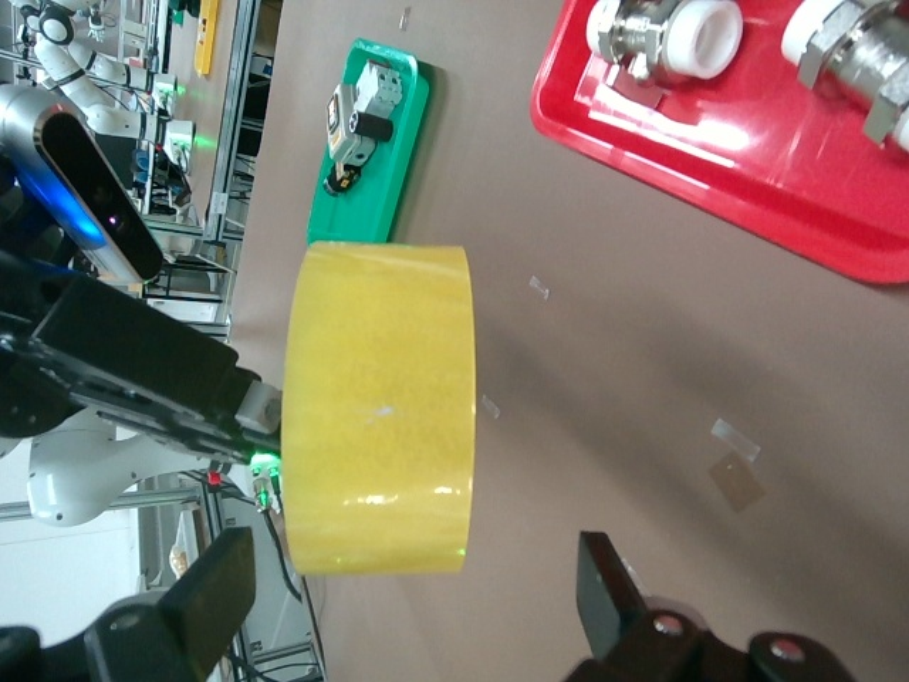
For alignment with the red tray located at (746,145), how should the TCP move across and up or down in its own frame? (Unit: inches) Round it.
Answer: Go 7 inches to the right and 6 inches up.
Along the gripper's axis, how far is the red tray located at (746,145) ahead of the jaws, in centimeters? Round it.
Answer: 18 centimeters from the fingertips.
